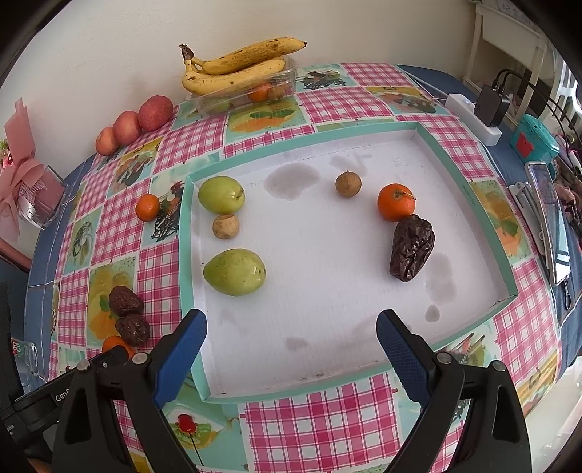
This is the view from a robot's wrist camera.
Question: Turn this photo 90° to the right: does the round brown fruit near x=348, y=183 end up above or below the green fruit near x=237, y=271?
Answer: Below

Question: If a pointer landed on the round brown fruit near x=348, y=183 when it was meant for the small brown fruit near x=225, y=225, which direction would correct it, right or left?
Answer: Left

